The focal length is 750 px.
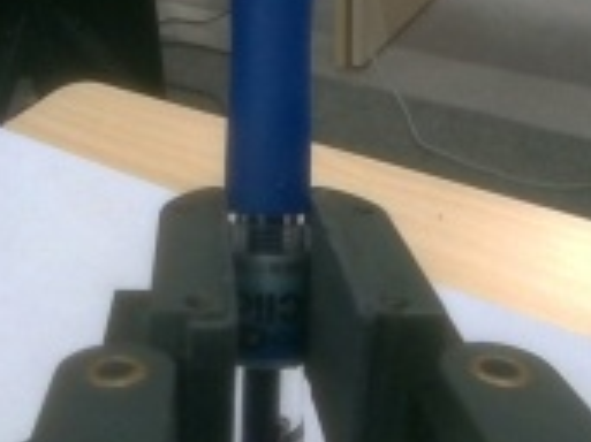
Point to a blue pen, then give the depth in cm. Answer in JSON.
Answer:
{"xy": [271, 43], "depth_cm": 8.3}

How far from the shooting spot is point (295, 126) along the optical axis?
8.4cm

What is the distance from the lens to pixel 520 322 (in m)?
0.32

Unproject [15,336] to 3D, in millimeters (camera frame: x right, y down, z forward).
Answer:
(-122, 51, 317)

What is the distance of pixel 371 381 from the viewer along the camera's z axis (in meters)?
0.07

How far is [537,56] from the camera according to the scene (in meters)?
1.79

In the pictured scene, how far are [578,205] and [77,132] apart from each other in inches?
43.76

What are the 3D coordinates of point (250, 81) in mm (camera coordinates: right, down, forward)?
(-5, -16, 83)

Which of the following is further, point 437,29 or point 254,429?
point 437,29

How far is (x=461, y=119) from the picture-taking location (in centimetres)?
161.2

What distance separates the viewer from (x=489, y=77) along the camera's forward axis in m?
1.73

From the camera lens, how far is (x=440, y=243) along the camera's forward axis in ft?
1.28

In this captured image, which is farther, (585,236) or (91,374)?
(585,236)

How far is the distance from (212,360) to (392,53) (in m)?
1.83

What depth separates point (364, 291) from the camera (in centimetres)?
7.4

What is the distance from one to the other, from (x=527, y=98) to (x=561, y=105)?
70mm

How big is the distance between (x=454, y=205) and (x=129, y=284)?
180 mm

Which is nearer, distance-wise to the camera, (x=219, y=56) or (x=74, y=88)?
(x=74, y=88)
